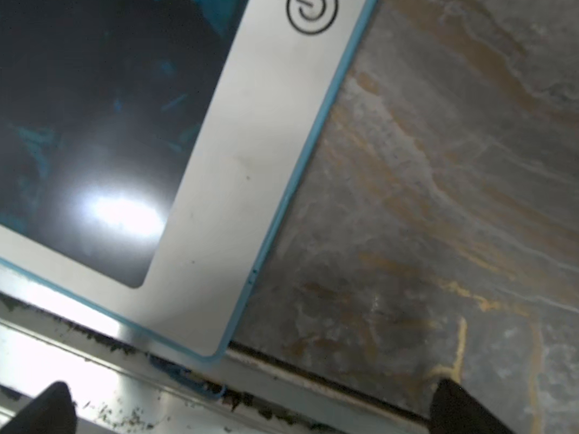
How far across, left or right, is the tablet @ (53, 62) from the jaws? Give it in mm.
Left: 59 mm.
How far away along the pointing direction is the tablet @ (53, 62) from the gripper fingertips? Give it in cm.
About 4 cm.
